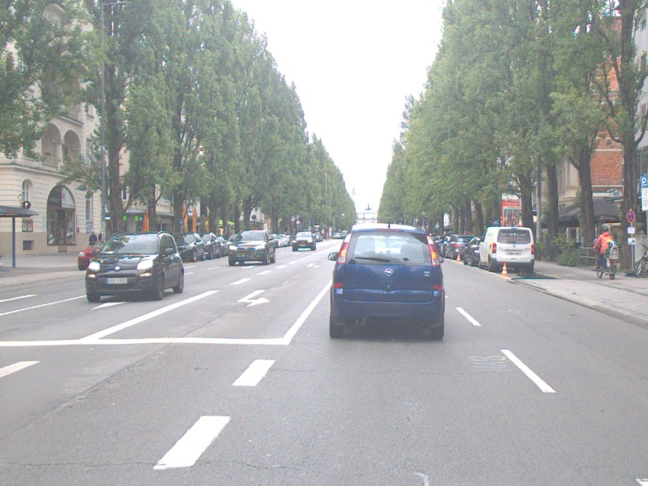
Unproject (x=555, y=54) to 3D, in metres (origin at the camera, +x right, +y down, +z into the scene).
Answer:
(11.42, -8.90, 41.04)

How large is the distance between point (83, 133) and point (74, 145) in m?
1.13

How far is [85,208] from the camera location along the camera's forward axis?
67.1 m

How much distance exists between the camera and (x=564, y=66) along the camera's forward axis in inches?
1343

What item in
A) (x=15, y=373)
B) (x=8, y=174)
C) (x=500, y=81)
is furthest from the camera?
(x=8, y=174)

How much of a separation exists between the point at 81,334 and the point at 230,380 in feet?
16.7

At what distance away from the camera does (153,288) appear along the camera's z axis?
1933cm

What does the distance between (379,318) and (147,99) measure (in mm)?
44447

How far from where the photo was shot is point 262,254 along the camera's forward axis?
41238mm

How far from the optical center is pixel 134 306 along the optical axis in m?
18.3

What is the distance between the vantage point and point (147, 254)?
20.0m

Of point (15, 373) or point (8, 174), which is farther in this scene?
point (8, 174)

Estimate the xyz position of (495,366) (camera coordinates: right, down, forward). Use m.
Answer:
(2.02, 1.39, 9.85)

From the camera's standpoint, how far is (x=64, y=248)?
63198 mm

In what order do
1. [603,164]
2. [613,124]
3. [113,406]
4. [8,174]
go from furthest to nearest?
[603,164], [8,174], [613,124], [113,406]

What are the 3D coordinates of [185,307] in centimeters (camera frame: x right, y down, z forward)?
(-281, 126, 1759)

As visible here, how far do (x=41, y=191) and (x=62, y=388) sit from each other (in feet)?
172

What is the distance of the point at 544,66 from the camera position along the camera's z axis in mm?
39869

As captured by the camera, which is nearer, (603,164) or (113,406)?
(113,406)

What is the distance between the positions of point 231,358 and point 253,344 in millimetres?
1276

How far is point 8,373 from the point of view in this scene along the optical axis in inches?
373

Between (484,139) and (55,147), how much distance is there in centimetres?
3055
